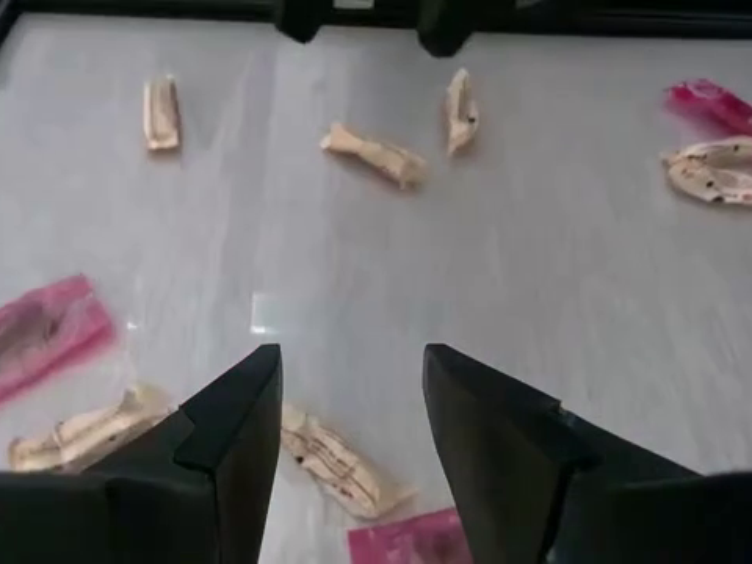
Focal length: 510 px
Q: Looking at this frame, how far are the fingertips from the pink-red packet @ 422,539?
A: The gap is 0.168 meters.
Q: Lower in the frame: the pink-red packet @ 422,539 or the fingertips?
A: In the frame, the pink-red packet @ 422,539 appears lower than the fingertips.
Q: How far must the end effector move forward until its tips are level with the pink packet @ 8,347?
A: About 0.158 meters.
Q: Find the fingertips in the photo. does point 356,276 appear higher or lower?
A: Point 356,276 is higher in the photo.
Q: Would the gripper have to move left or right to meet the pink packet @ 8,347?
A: Looks like left.
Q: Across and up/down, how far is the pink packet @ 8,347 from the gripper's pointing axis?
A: Move the gripper 0.180 meters left and 0.073 meters down.
